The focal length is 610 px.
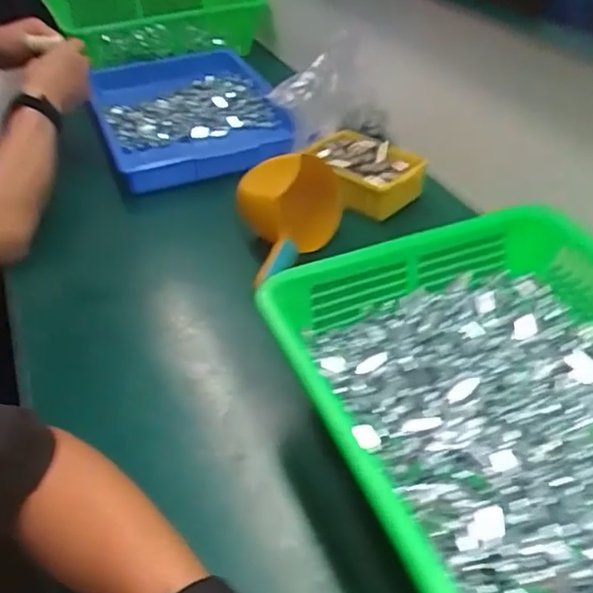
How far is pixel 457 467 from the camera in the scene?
16.44 inches

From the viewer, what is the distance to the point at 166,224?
0.765 m

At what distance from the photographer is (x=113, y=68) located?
1.057 meters

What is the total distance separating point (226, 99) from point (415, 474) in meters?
0.752

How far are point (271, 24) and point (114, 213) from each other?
69.1 centimetres

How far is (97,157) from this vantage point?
0.832 m

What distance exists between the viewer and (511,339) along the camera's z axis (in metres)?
0.545

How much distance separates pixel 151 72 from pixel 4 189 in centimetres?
43.2

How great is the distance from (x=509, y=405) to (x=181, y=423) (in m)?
0.287

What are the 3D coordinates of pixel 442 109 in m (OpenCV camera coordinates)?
(0.233, -0.298, 0.981)

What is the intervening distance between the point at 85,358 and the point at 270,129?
1.657 ft

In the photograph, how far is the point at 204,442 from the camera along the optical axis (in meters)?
0.557

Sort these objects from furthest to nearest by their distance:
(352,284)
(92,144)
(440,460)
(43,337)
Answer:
1. (92,144)
2. (43,337)
3. (352,284)
4. (440,460)

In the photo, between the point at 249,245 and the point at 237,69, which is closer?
the point at 249,245

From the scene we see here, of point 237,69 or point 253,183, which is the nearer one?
point 253,183

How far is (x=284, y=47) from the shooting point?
1283 mm

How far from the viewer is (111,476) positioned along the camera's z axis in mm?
393

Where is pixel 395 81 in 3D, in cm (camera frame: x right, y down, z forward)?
(15.5, -33.9, 96.6)

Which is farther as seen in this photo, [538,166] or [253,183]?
[538,166]

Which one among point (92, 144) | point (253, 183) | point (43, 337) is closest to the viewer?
point (43, 337)

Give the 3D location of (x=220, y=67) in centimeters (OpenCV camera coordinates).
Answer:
(-13.2, -40.1, 107.6)

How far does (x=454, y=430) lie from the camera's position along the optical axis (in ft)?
1.470

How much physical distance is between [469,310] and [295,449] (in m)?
0.205
